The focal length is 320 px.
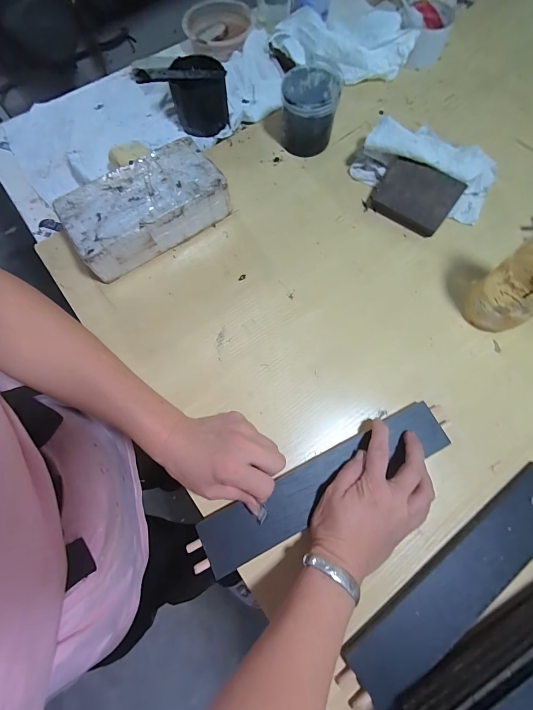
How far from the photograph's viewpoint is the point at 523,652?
0.879ft

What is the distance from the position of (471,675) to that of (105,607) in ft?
1.131

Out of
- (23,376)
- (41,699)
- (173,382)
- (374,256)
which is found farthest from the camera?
(374,256)

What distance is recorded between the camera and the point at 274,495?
340 mm

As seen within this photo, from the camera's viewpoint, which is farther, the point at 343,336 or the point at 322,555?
the point at 343,336

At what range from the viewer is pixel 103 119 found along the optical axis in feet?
1.754

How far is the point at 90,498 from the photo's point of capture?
31.2cm

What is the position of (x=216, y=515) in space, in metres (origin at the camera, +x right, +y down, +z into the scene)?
(-0.053, 0.170, 0.341)

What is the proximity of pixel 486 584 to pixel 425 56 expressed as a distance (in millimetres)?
772

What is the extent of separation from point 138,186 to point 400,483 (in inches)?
17.90

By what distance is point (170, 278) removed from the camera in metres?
0.439

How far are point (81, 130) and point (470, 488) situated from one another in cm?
75.6

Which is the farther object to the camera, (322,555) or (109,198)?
(109,198)

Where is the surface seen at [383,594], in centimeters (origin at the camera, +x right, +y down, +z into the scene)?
(12.0, 24.6, 32.9)

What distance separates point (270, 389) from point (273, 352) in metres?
0.049

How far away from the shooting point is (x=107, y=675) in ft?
3.268

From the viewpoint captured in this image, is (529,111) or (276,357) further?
(529,111)

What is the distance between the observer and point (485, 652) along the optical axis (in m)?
0.288

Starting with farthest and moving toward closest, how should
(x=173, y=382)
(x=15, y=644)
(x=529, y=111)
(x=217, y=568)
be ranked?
1. (x=529, y=111)
2. (x=173, y=382)
3. (x=217, y=568)
4. (x=15, y=644)

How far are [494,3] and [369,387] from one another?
81.3cm

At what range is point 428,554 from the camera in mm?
336

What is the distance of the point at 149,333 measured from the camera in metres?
0.412

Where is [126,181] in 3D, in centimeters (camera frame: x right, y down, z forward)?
(-17.7, -21.9, 40.4)
